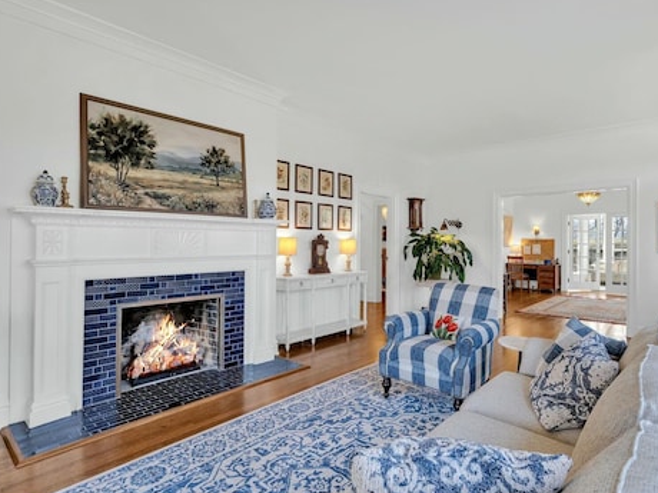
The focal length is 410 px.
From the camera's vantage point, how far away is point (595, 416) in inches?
49.7

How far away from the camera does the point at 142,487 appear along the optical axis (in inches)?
87.5

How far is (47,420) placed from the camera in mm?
2944

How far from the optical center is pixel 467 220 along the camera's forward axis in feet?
21.2

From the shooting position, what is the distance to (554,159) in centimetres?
551

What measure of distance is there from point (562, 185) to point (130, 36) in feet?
17.4

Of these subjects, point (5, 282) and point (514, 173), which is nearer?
point (5, 282)

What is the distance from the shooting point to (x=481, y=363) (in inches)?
116

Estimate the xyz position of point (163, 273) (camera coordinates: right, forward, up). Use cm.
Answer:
(-137, 357, -22)

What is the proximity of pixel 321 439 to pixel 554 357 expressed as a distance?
1514mm

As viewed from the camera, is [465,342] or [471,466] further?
[465,342]

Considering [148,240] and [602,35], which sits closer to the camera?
[602,35]

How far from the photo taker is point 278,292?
4.66m

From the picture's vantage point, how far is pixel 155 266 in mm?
3516

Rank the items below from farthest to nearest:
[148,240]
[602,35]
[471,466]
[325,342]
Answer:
[325,342], [148,240], [602,35], [471,466]

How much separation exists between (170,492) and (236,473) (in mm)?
325

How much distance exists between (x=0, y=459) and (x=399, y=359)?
2.52 m

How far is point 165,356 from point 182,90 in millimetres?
2359

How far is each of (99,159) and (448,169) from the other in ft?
16.9

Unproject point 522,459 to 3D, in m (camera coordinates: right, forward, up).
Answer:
(0.45, 0.91, -0.49)

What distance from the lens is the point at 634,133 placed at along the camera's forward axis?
4790 mm

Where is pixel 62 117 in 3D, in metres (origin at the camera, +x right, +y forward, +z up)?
(-1.89, 3.09, 0.93)

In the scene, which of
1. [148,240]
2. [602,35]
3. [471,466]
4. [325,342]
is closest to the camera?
[471,466]
